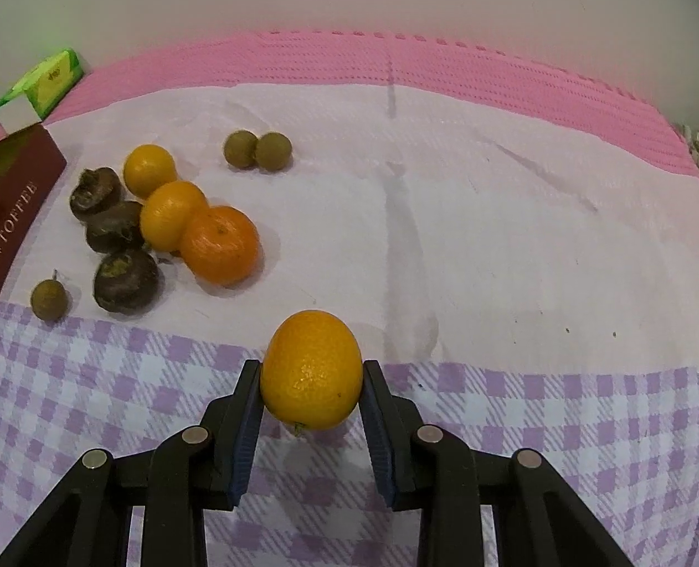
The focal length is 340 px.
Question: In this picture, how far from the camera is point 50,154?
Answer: 7.8 inches.

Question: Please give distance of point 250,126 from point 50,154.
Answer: 7.5 inches.

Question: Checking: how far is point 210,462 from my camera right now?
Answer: 2.7 inches.

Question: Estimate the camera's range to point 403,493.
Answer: 2.5 inches.

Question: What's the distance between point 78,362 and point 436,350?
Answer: 7.3 inches.

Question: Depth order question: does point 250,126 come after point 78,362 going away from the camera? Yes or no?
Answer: Yes.

